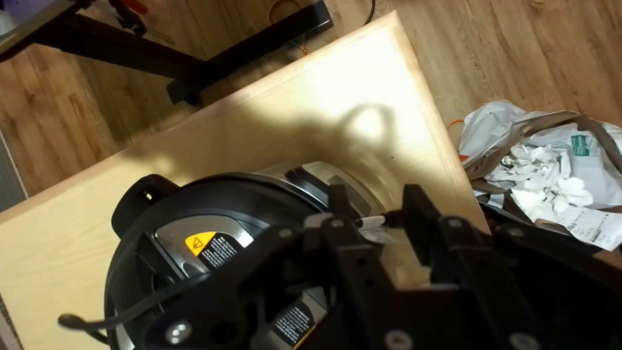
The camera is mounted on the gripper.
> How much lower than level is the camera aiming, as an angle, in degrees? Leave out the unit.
75
